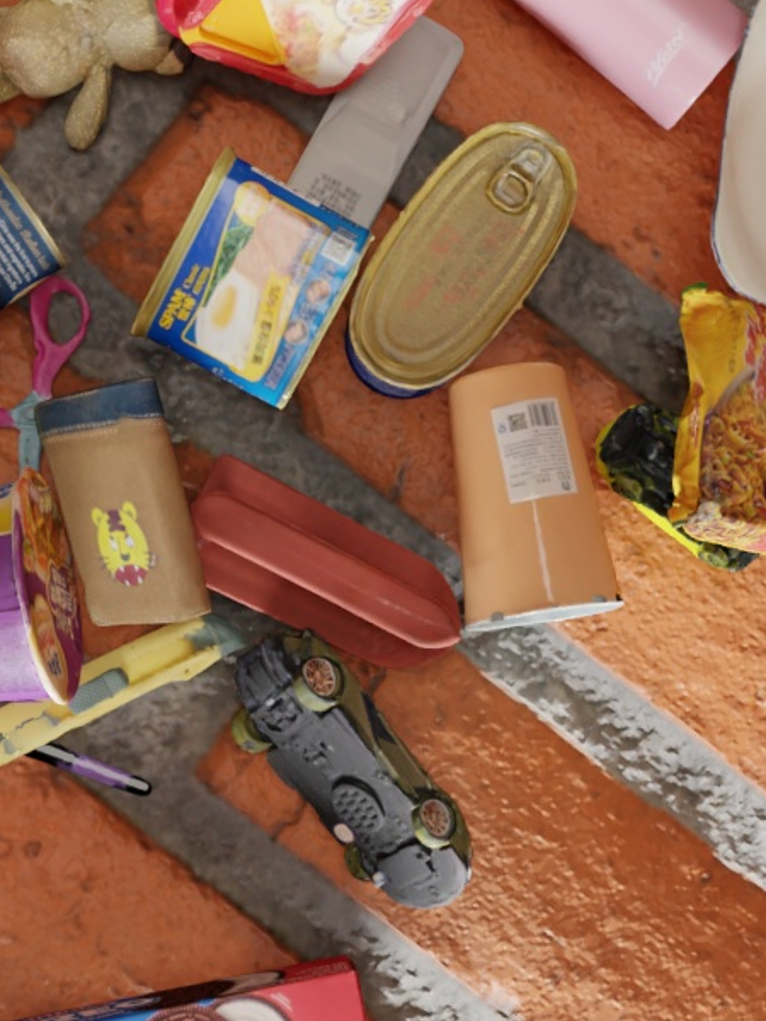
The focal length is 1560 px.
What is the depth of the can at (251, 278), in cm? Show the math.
Edge pixels: (293, 190), (200, 366)
True size across the view ≈ 9.7 cm
Apparent size = √((293 - 200)² + (366 - 190)²) = 199 px
Distance = focal length × true size / apparent size = 1560 × 9.7 / 199 = 76.0 cm
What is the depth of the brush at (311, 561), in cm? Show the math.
Edge pixels: (192, 501), (459, 641)
True size across the view ≈ 14.7 cm
Apparent size = √((459 - 192)² + (641 - 501)²) = 301 px
Distance = focal length × true size / apparent size = 1560 × 14.7 / 301 = 76.2 cm
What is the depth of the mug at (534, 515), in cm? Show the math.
Edge pixels: (508, 365), (544, 622)
True size across the view ≈ 12.8 cm
Apparent size = √((544 - 508)² + (622 - 365)²) = 260 px
Distance = focal length × true size / apparent size = 1560 × 12.8 / 260 = 76.8 cm
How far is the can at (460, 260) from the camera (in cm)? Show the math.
Edge pixels: (554, 138), (368, 387)
True size across the view ≈ 15.6 cm
Apparent size = √((554 - 368)² + (387 - 138)²) = 311 px
Distance = focal length × true size / apparent size = 1560 × 15.6 / 311 = 78.3 cm
